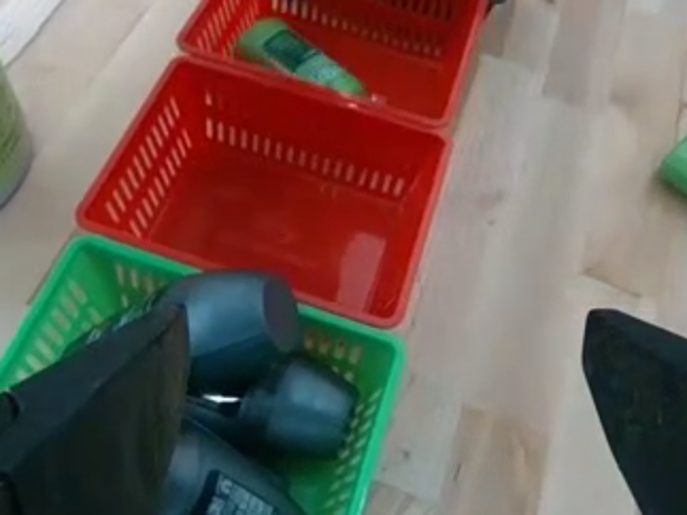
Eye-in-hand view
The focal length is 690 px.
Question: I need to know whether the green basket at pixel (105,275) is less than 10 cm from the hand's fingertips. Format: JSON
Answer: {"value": false}

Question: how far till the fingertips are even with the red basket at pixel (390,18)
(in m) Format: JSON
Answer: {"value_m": 0.353}

